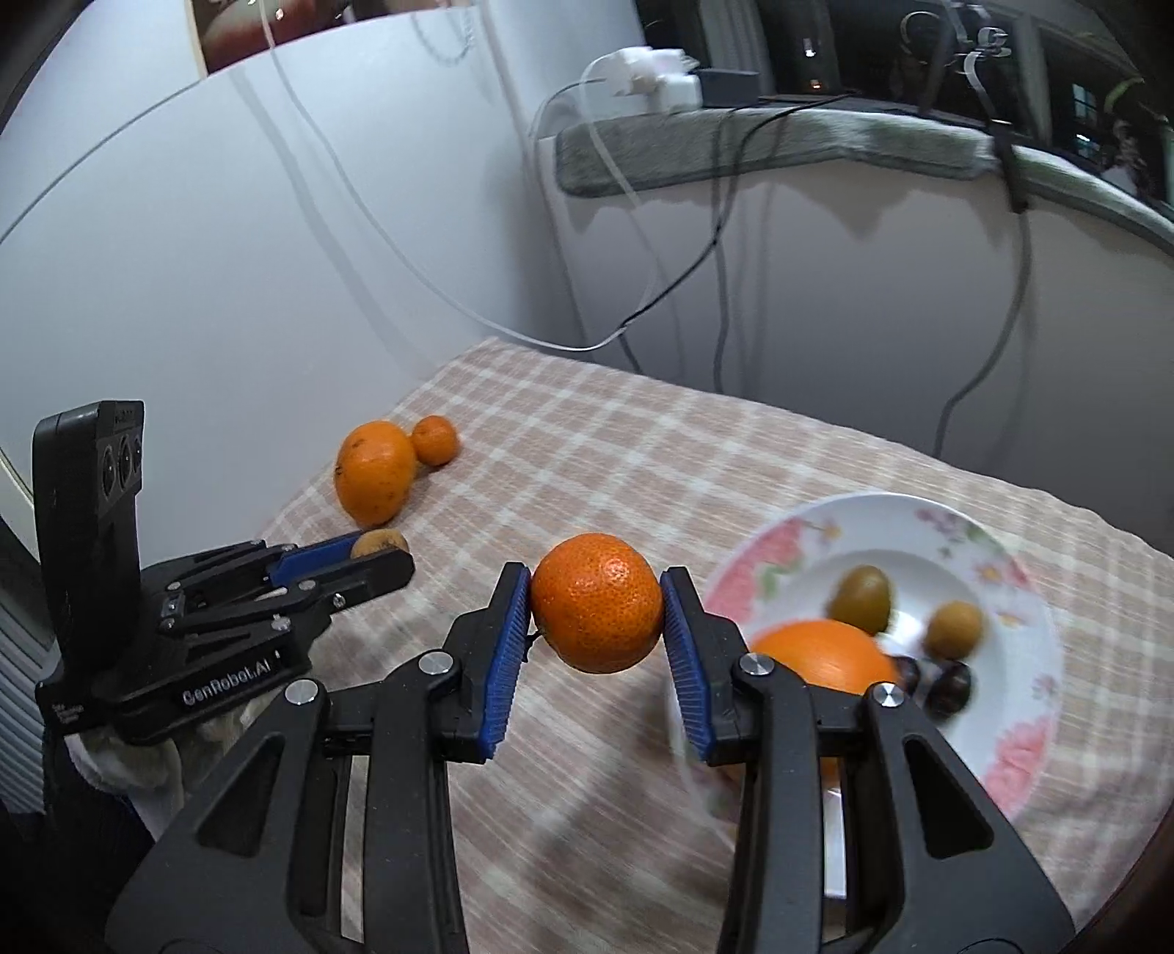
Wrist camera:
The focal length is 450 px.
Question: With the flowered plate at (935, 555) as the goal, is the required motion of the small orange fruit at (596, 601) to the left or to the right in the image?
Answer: right

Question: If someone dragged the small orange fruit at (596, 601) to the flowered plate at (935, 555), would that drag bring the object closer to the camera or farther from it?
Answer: farther

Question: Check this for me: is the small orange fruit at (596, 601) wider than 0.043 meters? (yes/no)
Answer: No

